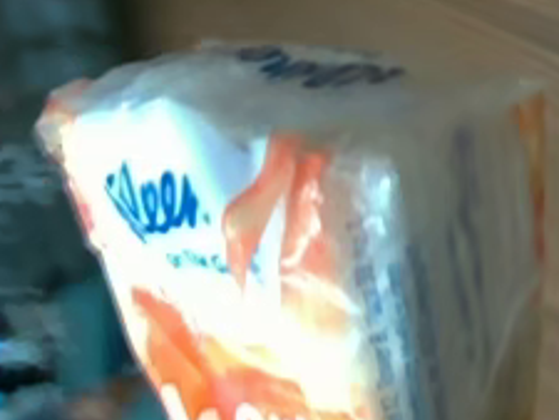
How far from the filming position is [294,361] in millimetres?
82

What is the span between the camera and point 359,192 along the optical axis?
69 millimetres

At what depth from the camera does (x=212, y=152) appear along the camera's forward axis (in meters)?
0.081

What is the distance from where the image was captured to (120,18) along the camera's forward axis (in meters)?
0.585

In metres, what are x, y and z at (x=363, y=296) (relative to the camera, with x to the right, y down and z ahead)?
(0.008, 0.008, 0.072)

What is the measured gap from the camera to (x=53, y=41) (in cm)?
56.6

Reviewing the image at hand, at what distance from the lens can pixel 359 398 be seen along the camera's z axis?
2.96 inches

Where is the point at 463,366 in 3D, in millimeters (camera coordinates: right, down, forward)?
(19, 16, 80)

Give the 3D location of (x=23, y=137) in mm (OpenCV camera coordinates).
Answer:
(-165, -46, 584)

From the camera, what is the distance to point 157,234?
3.58 inches

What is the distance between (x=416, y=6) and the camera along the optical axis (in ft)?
0.966

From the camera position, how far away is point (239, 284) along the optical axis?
0.276 ft
